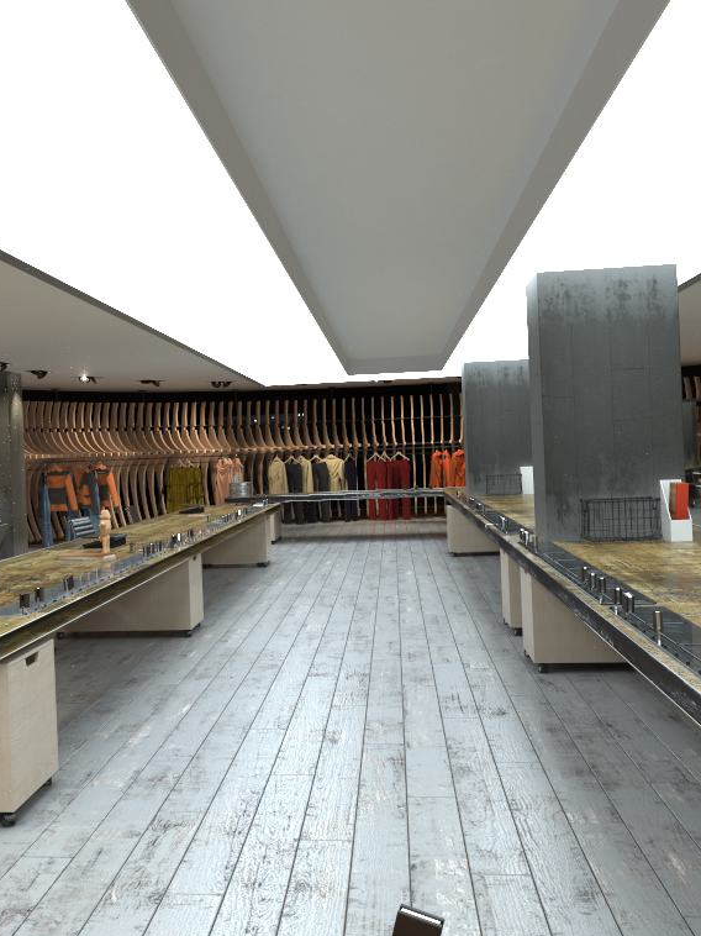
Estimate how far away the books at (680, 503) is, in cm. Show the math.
Endpoints: (681, 482), (679, 520)
Actual size ≈ 24.5 cm
Size in pixels = √((681 − 679)² + (520 − 482)²) = 38 px
Focal length ≈ 1090 px
Distance = focal length × actual size ÷ size in pixels = 1090 × 24.5 ÷ 38 = 702.8 cm
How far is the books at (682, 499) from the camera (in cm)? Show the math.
Endpoints: (681, 482), (681, 520)
Actual size ≈ 24.0 cm
Size in pixels = 520 − 482 = 38 px
Distance = focal length × actual size ÷ size in pixels = 1090 × 24.0 ÷ 38 = 688.4 cm
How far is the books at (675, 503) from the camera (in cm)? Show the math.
Endpoints: (677, 482), (677, 520)
Actual size ≈ 24.2 cm
Size in pixels = 520 − 482 = 38 px
Distance = focal length × actual size ÷ size in pixels = 1090 × 24.2 ÷ 38 = 694.2 cm
